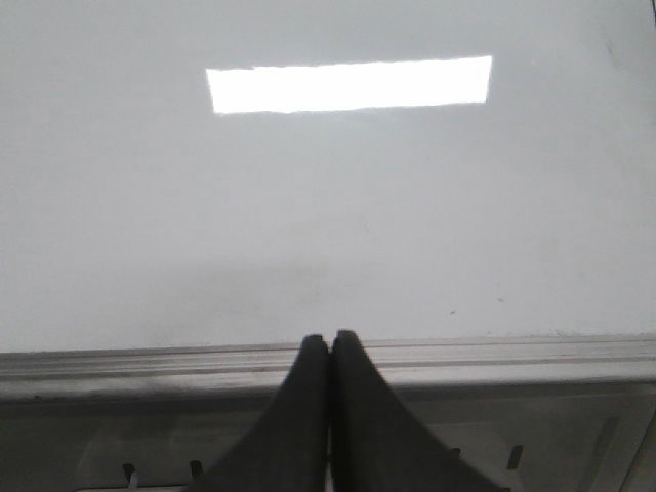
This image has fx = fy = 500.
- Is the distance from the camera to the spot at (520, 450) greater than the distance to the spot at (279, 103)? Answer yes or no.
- Yes.
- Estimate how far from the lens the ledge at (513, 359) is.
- Approx. 8.4 inches.
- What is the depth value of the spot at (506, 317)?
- Approx. 8.7 inches.
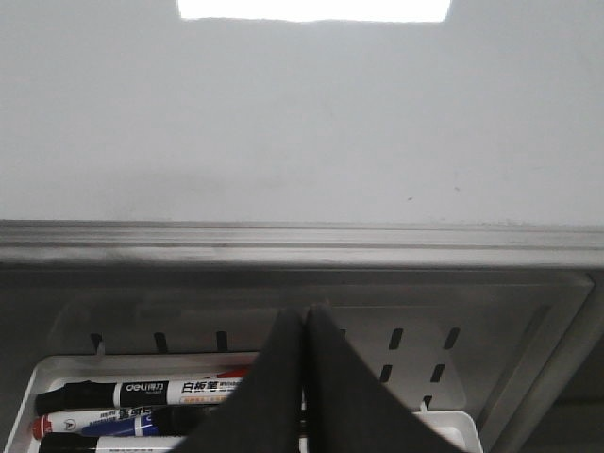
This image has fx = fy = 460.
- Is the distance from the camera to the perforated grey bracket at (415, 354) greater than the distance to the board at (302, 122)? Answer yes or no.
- Yes.
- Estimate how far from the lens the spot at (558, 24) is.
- Approx. 9.0 inches.
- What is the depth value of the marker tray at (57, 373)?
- Approx. 12.2 inches.
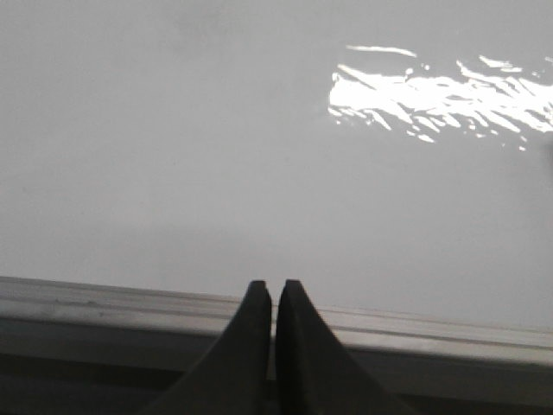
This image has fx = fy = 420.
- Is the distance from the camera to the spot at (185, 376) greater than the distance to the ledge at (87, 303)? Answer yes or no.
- No.
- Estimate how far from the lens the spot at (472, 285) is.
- Approx. 8.7 inches.
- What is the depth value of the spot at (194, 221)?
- Approx. 9.0 inches.
